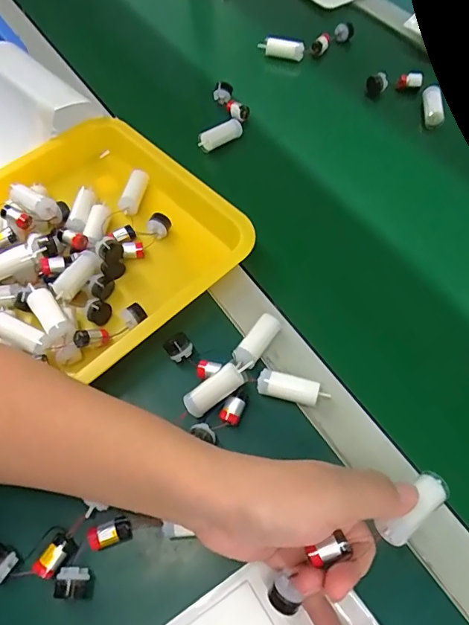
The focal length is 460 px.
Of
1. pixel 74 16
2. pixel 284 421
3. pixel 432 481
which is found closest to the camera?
pixel 432 481

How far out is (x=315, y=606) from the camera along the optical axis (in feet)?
0.98

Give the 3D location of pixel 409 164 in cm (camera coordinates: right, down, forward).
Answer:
(21.9, -18.5, 56.8)

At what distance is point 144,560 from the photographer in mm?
322

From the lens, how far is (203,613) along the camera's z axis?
0.30 metres

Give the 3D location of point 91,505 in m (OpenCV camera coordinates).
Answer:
(-0.104, 0.140, 0.330)

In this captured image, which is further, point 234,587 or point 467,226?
point 467,226

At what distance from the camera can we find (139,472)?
0.862 feet

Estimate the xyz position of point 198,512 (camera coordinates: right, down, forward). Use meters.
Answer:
(-0.020, 0.113, 0.258)

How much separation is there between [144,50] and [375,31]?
692 mm

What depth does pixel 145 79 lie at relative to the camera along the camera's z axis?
1215 mm

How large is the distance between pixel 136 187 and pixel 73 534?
330mm

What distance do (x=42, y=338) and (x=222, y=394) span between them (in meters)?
0.16

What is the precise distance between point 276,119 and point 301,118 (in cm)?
3.4

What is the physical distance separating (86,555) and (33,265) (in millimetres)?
249

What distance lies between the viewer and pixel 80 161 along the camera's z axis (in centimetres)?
51.5

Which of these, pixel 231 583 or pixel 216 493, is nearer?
pixel 216 493

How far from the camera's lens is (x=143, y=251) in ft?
1.47

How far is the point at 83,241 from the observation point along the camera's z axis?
1.412 ft

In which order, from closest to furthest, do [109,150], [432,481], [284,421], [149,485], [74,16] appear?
[149,485], [432,481], [284,421], [109,150], [74,16]

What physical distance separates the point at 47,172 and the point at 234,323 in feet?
0.91

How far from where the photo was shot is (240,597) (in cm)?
30.7

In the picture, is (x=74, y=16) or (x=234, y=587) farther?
(x=74, y=16)
